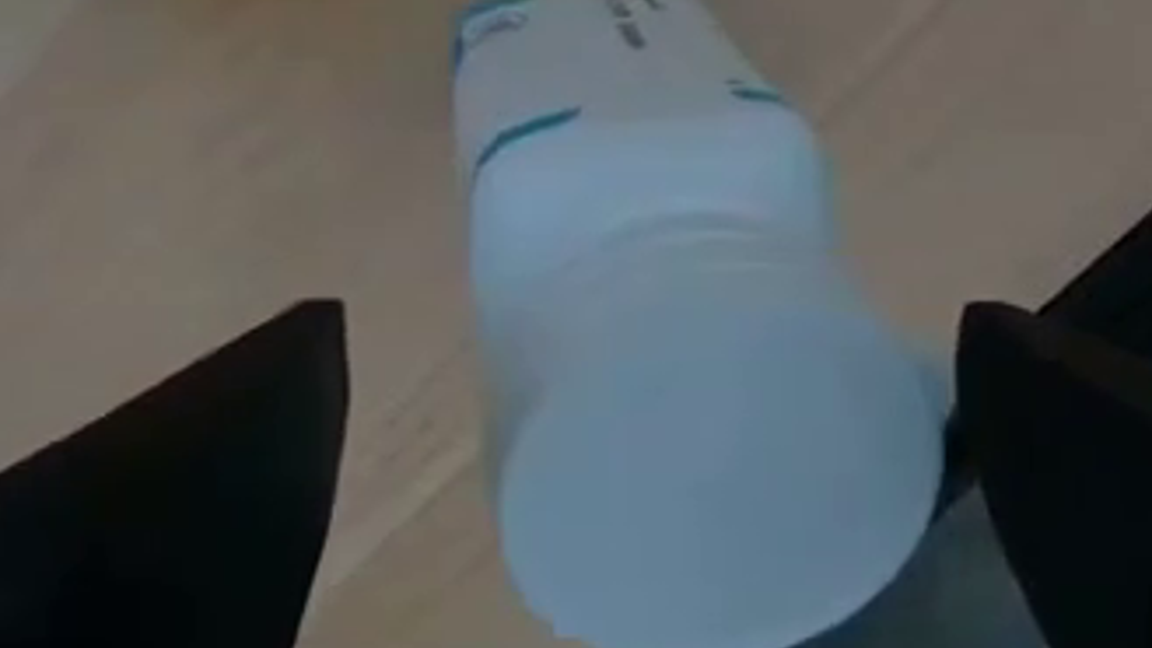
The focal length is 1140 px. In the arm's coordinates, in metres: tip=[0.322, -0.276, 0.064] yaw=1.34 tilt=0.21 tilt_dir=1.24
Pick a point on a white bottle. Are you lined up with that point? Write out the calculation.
White bottle: at (660, 345)
Going straight down, the gripper lands at: (665, 359)
Gap right in the image ≈ -0.005 m
Gap up in the image ≈ 0.009 m
Image right, in the arm's axes = (cos(yaw), sin(yaw)) = (cos(1.34), sin(1.34)) = (0.229, 0.973)
Image up, in the arm's axes = (-sin(yaw), cos(yaw)) = (-0.973, 0.229)
Move = gap right * image right + gap up * image up = -0.005 * (0.229, 0.973) + 0.009 * (-0.973, 0.229) = (-0.010, -0.003) m
Goal = tip + move = (0.322, -0.276) + (-0.010, -0.003) = (0.312, -0.279) m
Length of the move = sqrt((-0.010)^2 + (-0.003)^2) = 0.010 m
Lined up (within 0.02 m)? 0.010 < 0.02, so yes
